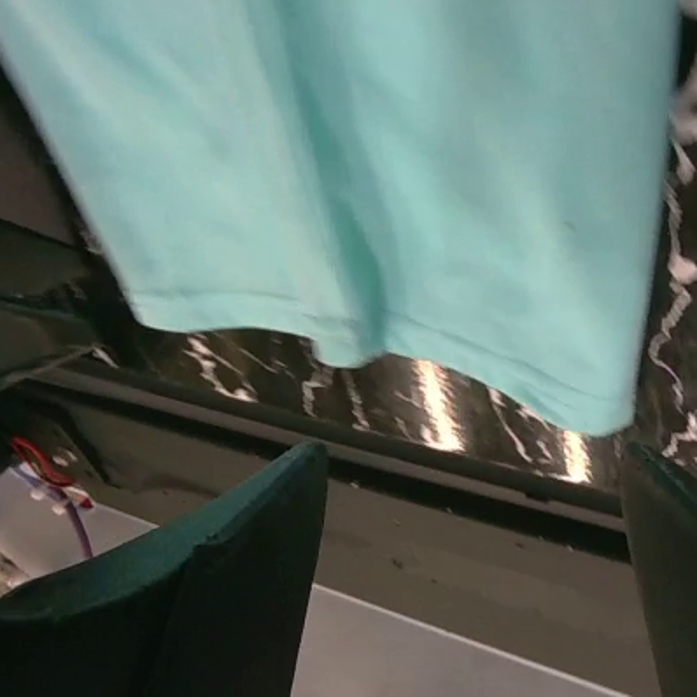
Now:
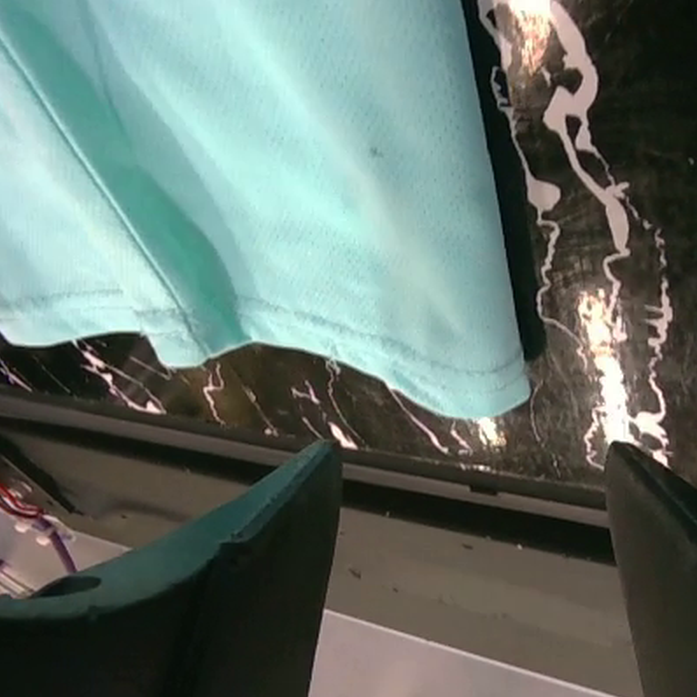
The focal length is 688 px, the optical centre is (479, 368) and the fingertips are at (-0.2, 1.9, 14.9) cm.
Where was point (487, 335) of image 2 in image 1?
[617, 370]
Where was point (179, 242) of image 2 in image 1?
[360, 264]
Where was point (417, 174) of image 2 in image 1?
[599, 245]
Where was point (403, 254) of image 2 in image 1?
[560, 300]
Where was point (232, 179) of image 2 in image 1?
[418, 222]
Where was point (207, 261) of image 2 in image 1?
[375, 282]
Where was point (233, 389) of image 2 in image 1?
[338, 387]
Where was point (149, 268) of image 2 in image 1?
[336, 283]
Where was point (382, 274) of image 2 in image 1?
[535, 312]
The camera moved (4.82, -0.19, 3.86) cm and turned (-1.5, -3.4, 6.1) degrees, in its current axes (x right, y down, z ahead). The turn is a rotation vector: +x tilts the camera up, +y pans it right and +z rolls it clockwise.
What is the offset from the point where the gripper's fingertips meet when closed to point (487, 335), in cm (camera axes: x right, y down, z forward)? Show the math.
In image 1: (617, 370)
Lens distortion: small
Corrected for the turn = (617, 370) rotated by (1.5, 3.4, -6.1) degrees = (658, 335)
Disparity in x = 658 − 487 = 171 px
Pixels from centre = 658 − 479 = 179 px
Depth = (focal length × move right − pixels from centre × move ahead) / disparity = (688 × 4.82 − 179 × 3.86) / 171 = (3316.16 − 690.94) / 171 = 2625.22 / 171 = 15.4 cm
Right of the camera = (x − centre x) × depth / focal length = (487 − 479) × 15.4 / 688 = 0.2 cm
Down from the camera = (y − centre y) × depth / focal length = (335 − 368) × 15.4 / 688 = -0.7 cm
Offset = (right, down, depth) − fingertips = (0.2, -0.7, 15.4) − (-0.2, 1.9, 14.9) = (0.4, -2.6, 0.5) cm
Between the fingers? no
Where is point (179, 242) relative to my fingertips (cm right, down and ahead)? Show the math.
In image 1: (360, 264)
Lens distortion: small
Corrected for the turn = (360, 264) rotated by (1.5, 3.4, -6.1) degrees = (390, 258)
Disparity in x = 390 − 179 = 211 px
Pixels from centre = 390 − 479 = -89 px
Depth = (focal length × move right − pixels from centre × move ahead) / disparity = (688 × 4.82 − (-89) × 3.86) / 211 = (3316.16 − (-343.54)) / 211 = 3659.7 / 211 = 17.3 cm
Right of the camera = (x − centre x) × depth / focal length = (179 − 479) × 17.3 / 688 = -7.5 cm
Down from the camera = (y − centre y) × depth / focal length = (242 − 368) × 17.3 / 688 = -3.2 cm
Offset = (right, down, depth) − fingertips = (-7.5, -3.2, 17.3) − (-0.2, 1.9, 14.9) = (-7.3, -5.1, 2.4) cm
Between the fingers? no
